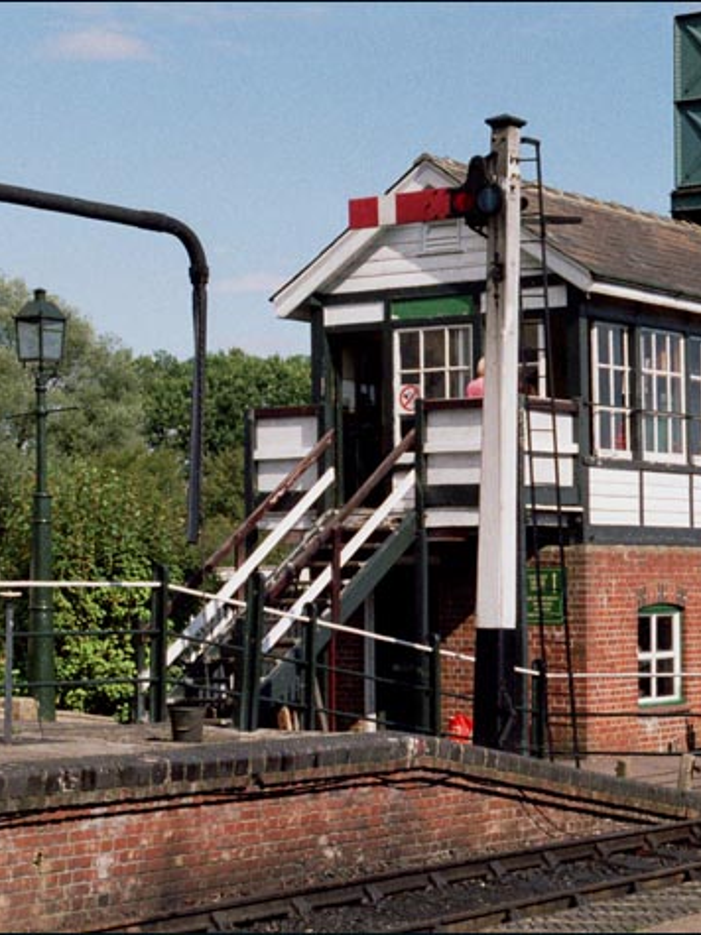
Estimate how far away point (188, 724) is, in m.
13.922
